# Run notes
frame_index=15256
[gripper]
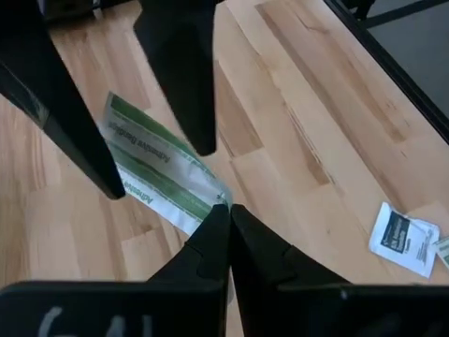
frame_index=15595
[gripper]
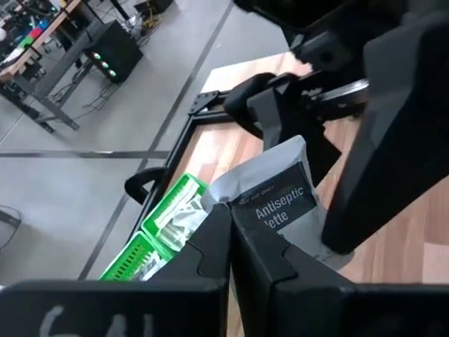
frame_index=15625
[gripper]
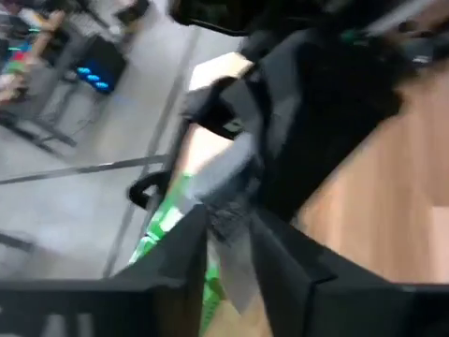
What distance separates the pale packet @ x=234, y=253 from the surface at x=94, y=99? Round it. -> 393 cm
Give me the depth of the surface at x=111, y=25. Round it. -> 397 cm
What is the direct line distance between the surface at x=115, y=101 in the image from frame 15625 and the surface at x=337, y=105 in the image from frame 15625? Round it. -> 343 cm
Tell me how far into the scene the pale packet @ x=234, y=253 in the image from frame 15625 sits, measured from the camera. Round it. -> 12 cm
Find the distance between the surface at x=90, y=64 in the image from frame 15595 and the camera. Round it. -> 347 cm
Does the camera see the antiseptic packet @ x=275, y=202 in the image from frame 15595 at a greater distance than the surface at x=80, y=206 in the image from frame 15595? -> no
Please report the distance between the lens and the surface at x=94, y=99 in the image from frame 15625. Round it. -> 360 cm
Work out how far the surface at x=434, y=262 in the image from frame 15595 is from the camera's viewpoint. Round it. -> 31 cm
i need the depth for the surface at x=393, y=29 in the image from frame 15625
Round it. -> 12 cm
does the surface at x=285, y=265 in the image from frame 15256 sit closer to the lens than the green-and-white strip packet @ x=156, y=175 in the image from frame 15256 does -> yes
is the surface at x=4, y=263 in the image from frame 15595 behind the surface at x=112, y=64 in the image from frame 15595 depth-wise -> no
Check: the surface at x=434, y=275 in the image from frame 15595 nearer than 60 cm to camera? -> yes
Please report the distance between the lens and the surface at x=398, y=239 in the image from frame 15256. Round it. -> 29 cm
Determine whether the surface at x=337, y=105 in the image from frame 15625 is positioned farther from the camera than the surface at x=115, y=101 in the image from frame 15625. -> no
